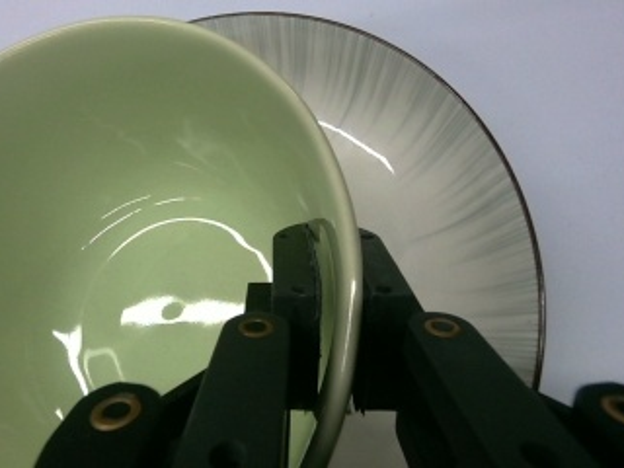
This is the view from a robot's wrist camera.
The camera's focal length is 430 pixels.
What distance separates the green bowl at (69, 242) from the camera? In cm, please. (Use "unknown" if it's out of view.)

11.7cm or so.

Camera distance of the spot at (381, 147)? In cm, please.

Its depth is about 13.2cm.

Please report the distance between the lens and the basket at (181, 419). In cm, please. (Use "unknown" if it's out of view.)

unknown

